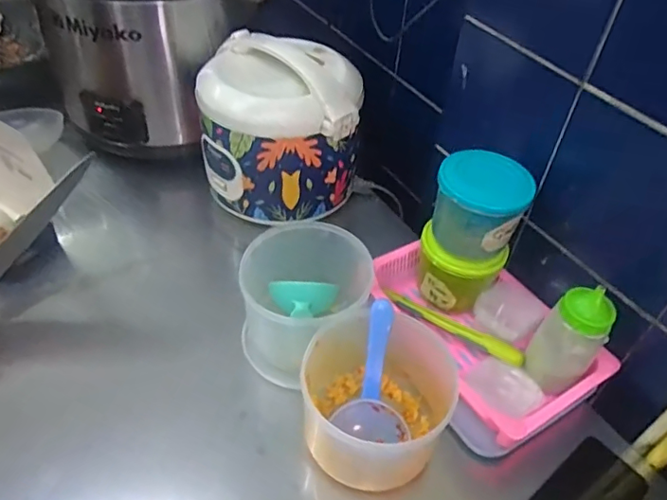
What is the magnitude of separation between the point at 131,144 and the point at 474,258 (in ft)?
2.14

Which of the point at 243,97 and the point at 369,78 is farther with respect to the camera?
the point at 369,78

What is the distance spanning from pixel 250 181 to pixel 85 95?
0.35 m

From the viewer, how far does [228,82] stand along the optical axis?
786 mm

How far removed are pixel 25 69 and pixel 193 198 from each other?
45.4cm

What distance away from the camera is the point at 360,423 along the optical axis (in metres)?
0.61

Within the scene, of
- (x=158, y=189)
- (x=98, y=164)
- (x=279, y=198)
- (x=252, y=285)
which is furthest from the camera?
(x=158, y=189)

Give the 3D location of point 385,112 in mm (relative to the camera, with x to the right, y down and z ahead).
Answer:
(108, -289, 1136)

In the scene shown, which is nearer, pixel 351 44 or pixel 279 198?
pixel 279 198

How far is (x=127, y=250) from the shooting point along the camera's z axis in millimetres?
1079

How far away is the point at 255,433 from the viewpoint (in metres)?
0.65

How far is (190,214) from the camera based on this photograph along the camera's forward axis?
111.7cm

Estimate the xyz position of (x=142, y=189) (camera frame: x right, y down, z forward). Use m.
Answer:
(-0.370, -0.117, 1.053)

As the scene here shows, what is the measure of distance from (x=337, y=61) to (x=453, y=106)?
19.3 centimetres

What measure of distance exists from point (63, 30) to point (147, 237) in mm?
399

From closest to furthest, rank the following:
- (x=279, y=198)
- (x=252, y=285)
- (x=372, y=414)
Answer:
(x=372, y=414), (x=252, y=285), (x=279, y=198)

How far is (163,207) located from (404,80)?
0.53 meters

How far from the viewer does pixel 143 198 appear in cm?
106.2

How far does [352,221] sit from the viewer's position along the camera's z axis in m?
0.92

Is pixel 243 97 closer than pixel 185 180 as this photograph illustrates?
Yes

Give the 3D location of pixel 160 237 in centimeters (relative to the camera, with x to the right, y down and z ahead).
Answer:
(-35.3, -2.6, 110.6)

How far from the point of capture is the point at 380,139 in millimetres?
1169

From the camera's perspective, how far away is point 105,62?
90.4 cm
